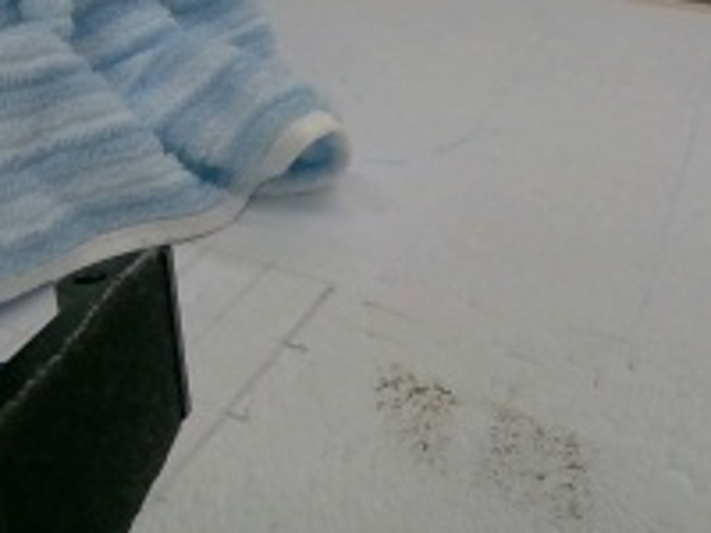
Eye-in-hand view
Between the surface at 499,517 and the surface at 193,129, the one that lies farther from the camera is the surface at 193,129.
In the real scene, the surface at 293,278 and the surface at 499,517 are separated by eighty-seven millimetres, point to point.
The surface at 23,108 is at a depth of two hundred five millimetres.
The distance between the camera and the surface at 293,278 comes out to two hundred five millimetres.
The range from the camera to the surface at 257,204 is two hundred thirty-four millimetres.
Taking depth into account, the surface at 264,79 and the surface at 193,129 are twenty-six millimetres apart.
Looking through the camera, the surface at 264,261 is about two hundred eleven millimetres away.
